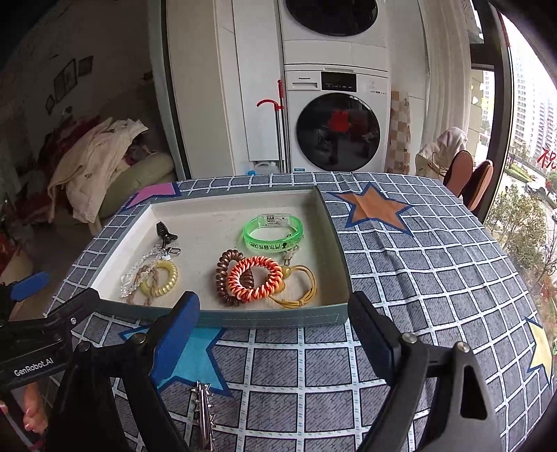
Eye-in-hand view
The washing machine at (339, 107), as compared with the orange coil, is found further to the right in the image.
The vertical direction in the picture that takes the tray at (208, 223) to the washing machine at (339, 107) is up.
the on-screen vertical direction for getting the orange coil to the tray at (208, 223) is up
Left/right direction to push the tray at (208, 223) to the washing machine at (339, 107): right.
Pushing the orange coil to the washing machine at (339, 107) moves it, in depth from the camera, farther
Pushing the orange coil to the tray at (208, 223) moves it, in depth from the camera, farther
